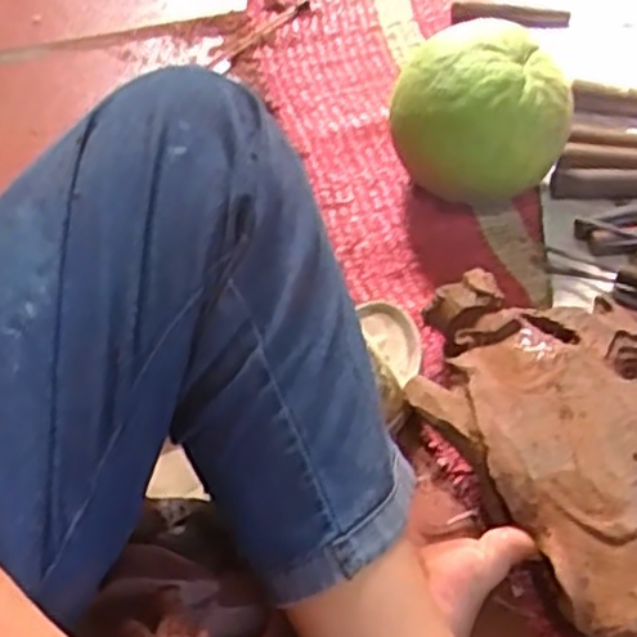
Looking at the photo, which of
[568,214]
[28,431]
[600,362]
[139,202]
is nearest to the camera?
[28,431]

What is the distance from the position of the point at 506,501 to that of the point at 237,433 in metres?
0.165

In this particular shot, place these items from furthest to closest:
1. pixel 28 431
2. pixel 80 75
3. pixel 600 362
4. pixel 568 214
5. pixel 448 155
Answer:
pixel 80 75
pixel 568 214
pixel 448 155
pixel 600 362
pixel 28 431

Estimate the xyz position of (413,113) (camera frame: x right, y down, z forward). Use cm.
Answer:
(7.0, -15.1, 65.4)

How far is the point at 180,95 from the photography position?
45.5cm

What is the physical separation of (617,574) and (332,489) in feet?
0.529

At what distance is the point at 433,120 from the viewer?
64.5 centimetres

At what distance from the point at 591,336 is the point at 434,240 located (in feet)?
0.773

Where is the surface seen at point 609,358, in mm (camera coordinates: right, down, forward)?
(179, 25, 536)

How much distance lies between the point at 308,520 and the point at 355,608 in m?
0.048

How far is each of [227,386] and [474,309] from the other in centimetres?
22.1

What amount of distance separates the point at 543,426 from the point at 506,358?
0.186 feet

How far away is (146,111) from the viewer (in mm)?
440

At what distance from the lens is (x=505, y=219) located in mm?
703

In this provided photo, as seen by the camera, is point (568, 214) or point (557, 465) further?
point (568, 214)

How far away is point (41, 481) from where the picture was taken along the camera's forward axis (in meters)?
0.378

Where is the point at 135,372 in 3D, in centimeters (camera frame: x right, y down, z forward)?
(-8.6, 2.5, 40.9)

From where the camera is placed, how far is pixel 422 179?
0.703m

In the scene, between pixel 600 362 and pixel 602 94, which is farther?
pixel 602 94

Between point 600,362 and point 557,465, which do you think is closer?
point 557,465

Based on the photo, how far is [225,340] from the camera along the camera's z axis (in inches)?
17.02

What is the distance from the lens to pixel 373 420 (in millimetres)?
457

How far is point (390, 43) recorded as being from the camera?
2.867ft
